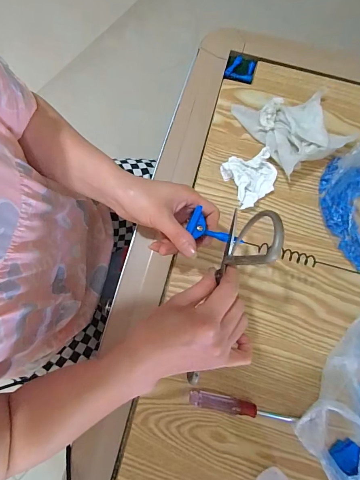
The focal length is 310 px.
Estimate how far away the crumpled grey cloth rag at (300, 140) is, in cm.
42.9
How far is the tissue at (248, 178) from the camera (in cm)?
41.7
